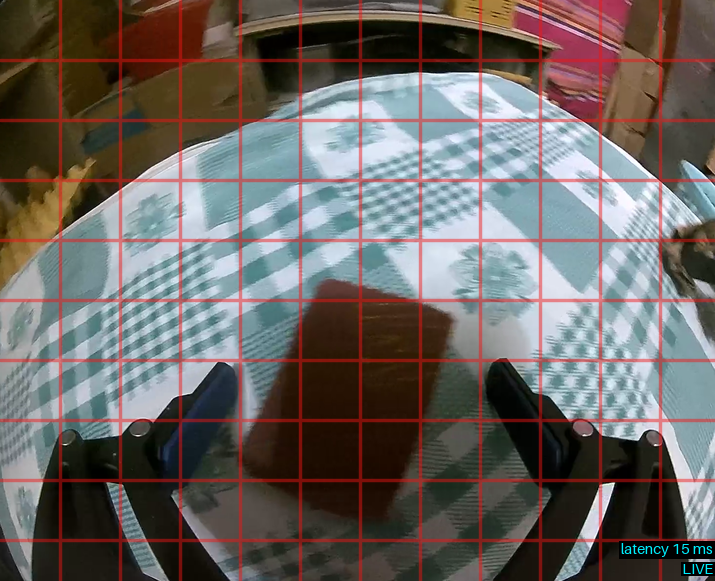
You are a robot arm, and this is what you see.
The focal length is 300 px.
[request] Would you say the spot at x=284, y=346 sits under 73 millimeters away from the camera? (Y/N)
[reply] N
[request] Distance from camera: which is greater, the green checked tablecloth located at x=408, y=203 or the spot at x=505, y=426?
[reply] The green checked tablecloth located at x=408, y=203 is deeper.
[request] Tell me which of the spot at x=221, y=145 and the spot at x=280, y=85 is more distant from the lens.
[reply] My answer is the spot at x=280, y=85.
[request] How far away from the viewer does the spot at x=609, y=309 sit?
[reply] Maybe 122 millimeters.
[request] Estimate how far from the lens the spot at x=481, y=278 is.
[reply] Looks like 135 millimeters.
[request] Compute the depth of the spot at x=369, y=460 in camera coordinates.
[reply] About 86 millimeters.
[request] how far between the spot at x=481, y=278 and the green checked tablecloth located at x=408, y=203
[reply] Around 60 millimeters.
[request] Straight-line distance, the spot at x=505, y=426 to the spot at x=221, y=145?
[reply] Best guess: 236 millimeters.
